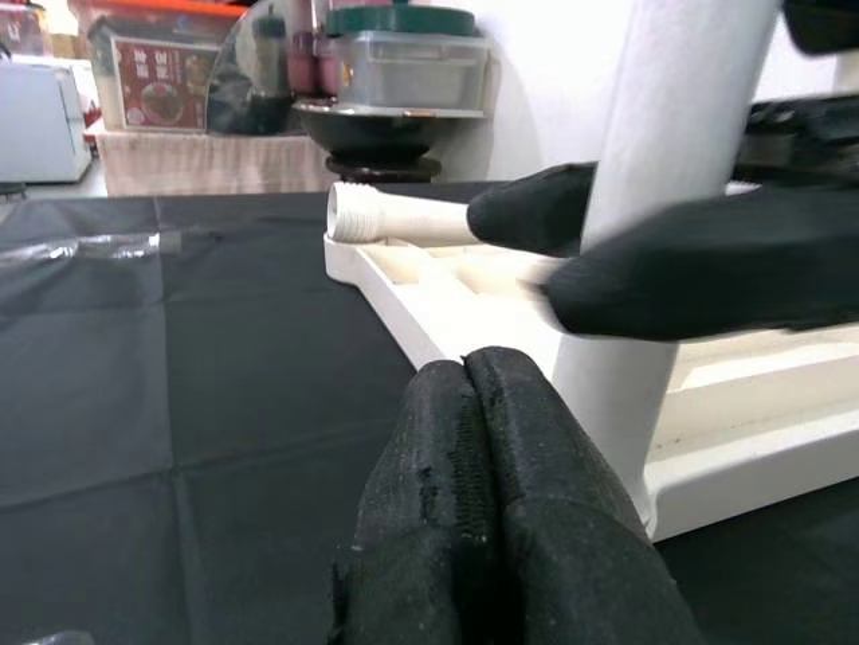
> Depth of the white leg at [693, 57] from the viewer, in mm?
about 120 millimeters
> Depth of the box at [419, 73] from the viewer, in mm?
about 949 millimeters
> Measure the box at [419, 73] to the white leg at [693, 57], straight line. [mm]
about 913 millimeters
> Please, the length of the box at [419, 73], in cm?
about 26.6 centimeters
